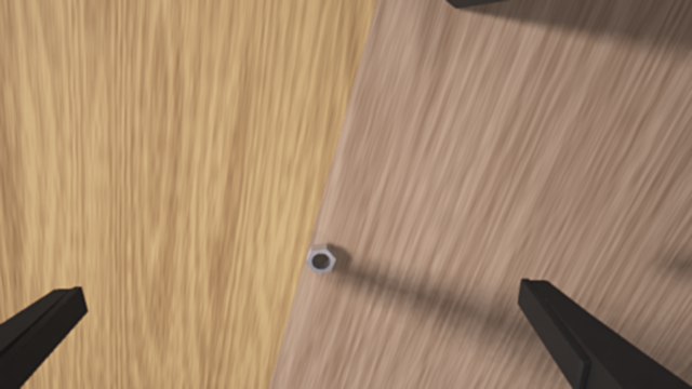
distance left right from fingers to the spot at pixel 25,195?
Left: 10.1cm
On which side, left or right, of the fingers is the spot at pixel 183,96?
Left
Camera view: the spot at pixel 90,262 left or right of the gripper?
Left
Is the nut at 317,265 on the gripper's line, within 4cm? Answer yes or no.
Yes
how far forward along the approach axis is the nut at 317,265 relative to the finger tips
Around 4.9cm
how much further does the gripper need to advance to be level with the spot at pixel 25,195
Around 5.2cm
